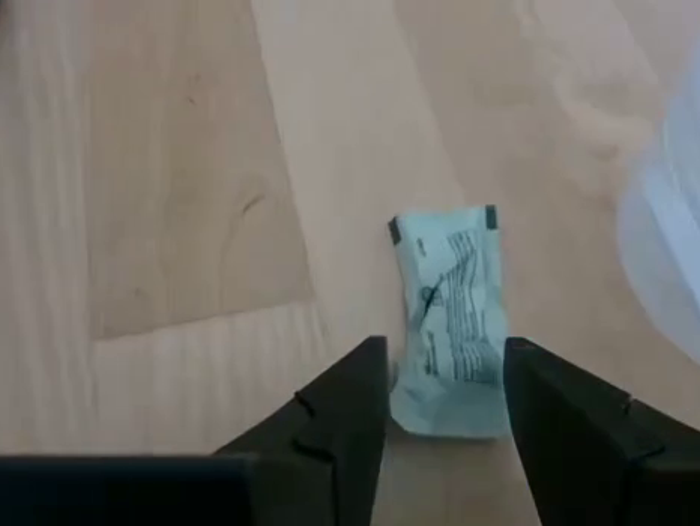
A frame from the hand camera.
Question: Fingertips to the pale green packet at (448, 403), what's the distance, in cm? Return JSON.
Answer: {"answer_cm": 1.0}

